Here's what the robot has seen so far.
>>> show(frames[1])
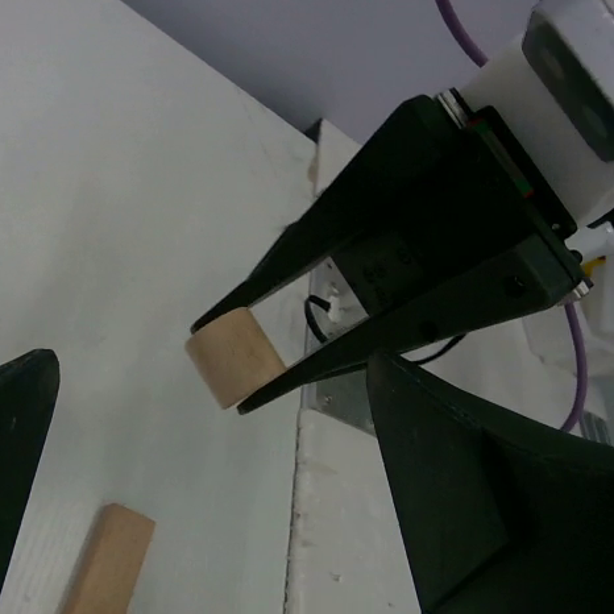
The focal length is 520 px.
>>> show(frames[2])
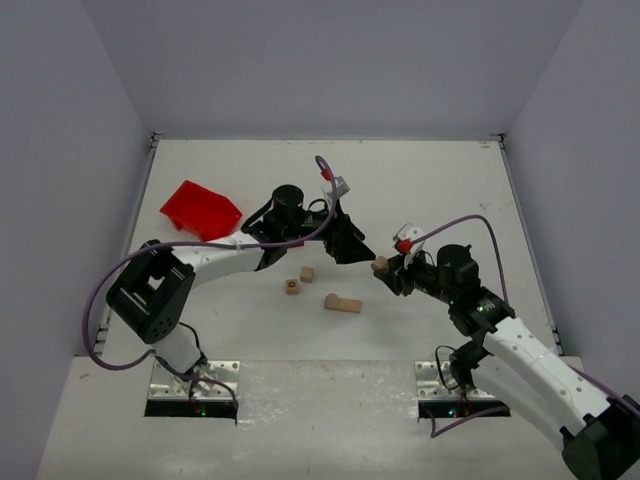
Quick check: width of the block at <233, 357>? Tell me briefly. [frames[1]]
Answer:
Somewhere near 3.1 cm.
